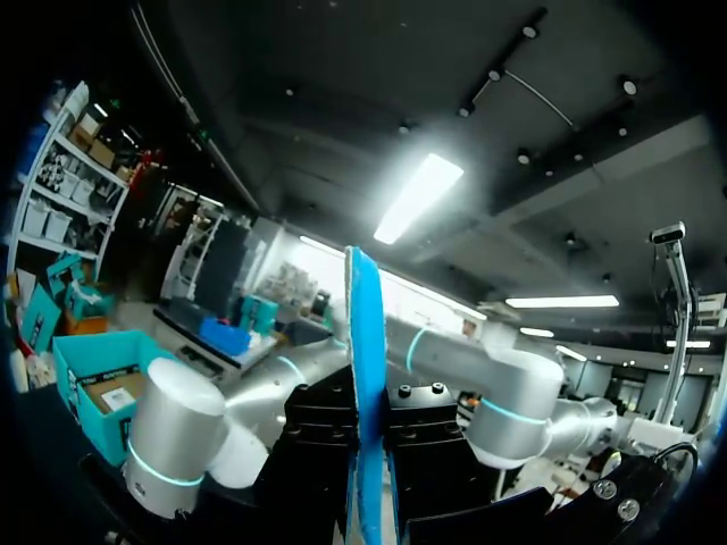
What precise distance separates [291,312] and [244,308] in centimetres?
307.2

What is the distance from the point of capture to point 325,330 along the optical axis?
2.27 m

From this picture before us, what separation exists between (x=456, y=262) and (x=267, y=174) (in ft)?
13.62

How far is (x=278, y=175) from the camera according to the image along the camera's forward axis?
166.25 inches

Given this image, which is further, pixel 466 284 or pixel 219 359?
pixel 466 284

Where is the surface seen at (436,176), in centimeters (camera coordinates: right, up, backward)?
(57.4, 88.5, -189.0)

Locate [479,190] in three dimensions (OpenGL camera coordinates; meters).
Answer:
(1.311, 1.062, -2.524)

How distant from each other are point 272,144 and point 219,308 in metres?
3.00

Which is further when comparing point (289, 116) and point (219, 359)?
point (289, 116)

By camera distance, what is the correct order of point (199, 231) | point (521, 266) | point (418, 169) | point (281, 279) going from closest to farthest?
point (418, 169), point (521, 266), point (199, 231), point (281, 279)

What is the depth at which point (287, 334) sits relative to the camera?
223.8 centimetres

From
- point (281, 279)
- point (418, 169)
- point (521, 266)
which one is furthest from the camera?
point (281, 279)

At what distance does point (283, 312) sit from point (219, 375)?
3602 mm

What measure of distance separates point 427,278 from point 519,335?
9.346 feet

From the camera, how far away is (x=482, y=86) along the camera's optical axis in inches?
51.76

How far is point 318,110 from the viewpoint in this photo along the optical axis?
7.627ft

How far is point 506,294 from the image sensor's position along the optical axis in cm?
467.6

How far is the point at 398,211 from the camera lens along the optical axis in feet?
8.87

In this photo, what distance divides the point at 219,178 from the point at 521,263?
6.01 meters

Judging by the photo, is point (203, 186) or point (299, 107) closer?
point (299, 107)

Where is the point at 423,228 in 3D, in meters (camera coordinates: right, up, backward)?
(0.892, 0.848, -3.936)

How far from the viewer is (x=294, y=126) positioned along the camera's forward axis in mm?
2722

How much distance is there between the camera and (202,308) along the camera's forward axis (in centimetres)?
157.0
